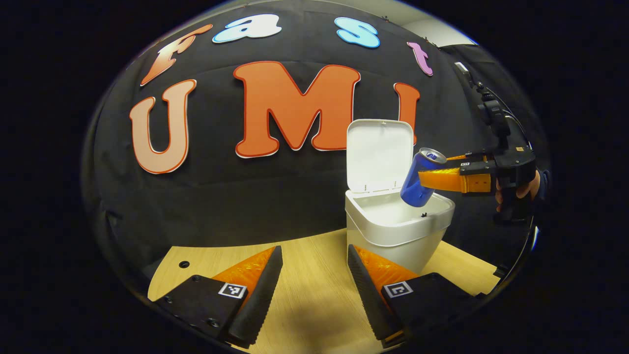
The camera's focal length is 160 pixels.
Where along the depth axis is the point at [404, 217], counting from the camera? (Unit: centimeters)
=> 38.6
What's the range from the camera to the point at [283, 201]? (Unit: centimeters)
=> 46.6
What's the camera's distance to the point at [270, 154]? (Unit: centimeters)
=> 39.4
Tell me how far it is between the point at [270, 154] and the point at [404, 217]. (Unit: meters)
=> 0.423
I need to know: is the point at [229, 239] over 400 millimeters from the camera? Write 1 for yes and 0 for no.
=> 1
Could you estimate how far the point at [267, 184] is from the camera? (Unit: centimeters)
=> 42.8
